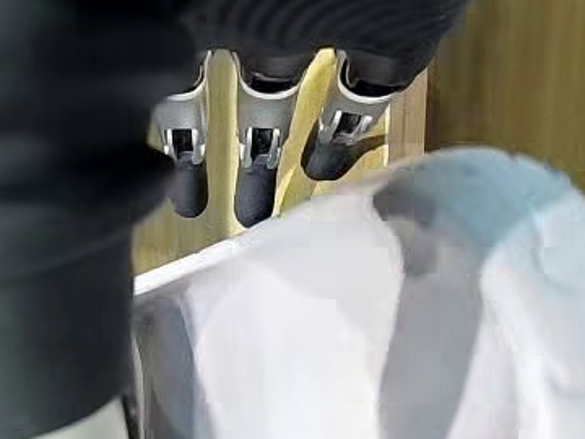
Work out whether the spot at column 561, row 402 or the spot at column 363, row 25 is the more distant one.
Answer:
the spot at column 561, row 402
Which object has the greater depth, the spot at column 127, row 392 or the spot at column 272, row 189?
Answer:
the spot at column 272, row 189
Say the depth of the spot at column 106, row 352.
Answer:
5.6 centimeters
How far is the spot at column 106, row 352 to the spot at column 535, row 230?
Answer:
8.8 centimeters
